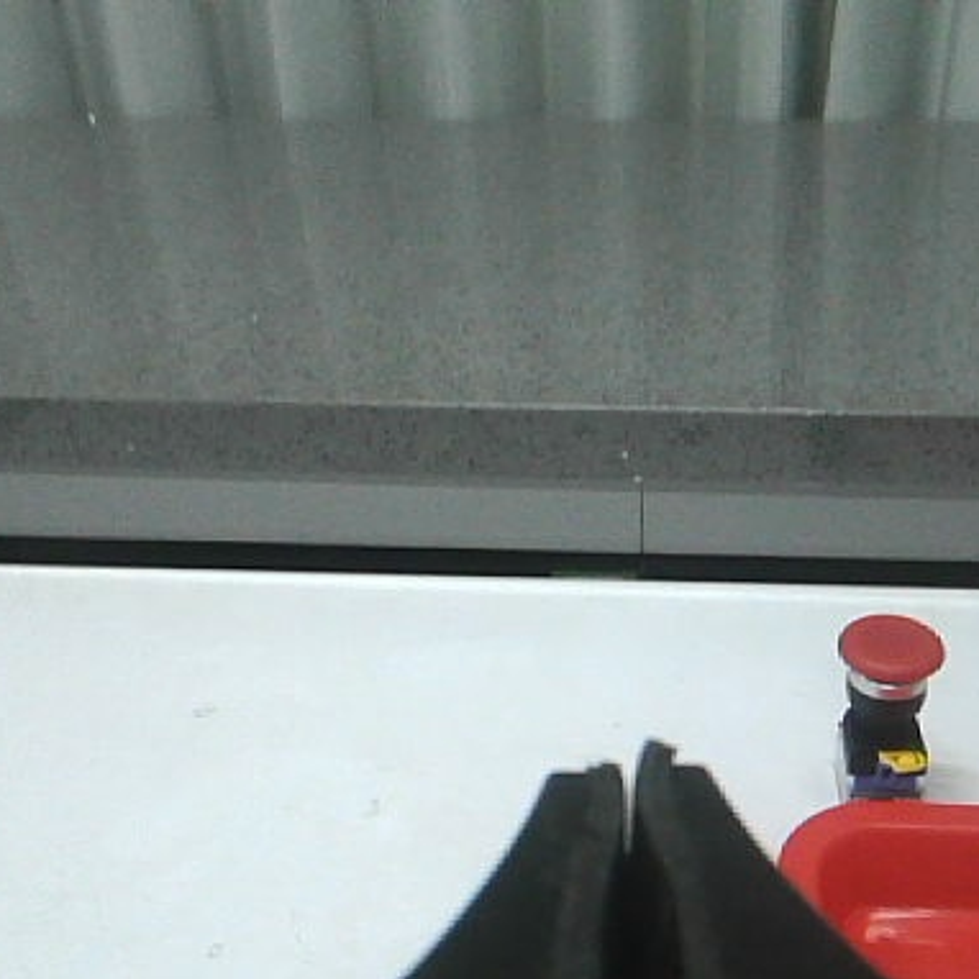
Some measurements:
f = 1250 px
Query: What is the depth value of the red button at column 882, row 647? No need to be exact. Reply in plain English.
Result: The red button at column 882, row 647 has a depth from the camera of 46cm.
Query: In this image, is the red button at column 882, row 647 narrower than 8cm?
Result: Yes
